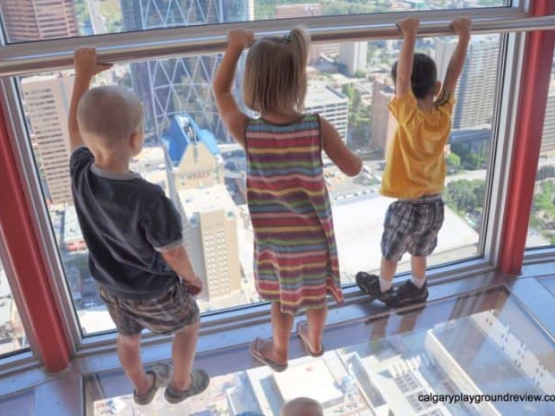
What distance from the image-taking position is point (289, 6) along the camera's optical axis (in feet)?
5.88

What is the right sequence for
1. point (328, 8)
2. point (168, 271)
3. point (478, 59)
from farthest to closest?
point (478, 59)
point (328, 8)
point (168, 271)

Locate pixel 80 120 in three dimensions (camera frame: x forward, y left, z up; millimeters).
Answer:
(1219, 463, 206)

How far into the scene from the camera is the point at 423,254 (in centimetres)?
205

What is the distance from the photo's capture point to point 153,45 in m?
1.44

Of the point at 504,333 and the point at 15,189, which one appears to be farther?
the point at 504,333

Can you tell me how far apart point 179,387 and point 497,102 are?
1.68 metres

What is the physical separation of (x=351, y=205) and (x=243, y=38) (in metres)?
1.02

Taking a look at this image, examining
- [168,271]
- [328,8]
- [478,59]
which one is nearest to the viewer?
[168,271]

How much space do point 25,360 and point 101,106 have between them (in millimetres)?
1275

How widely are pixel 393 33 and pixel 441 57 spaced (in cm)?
56

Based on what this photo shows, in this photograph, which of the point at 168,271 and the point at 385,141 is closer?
the point at 168,271

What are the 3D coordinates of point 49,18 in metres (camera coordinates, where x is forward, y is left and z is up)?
(1.58, 0.69, 0.58)

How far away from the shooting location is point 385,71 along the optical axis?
2.05m

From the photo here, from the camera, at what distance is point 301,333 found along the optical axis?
2005 millimetres

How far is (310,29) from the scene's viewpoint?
160 cm

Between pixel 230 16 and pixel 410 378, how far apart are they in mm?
1479

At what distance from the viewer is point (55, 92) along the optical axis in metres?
1.70

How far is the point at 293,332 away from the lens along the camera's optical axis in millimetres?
2102

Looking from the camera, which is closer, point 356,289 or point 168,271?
point 168,271

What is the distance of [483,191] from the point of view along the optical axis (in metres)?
2.38

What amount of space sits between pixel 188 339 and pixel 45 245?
0.63 meters

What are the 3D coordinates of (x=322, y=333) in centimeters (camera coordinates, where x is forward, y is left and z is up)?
(198, -17, -47)
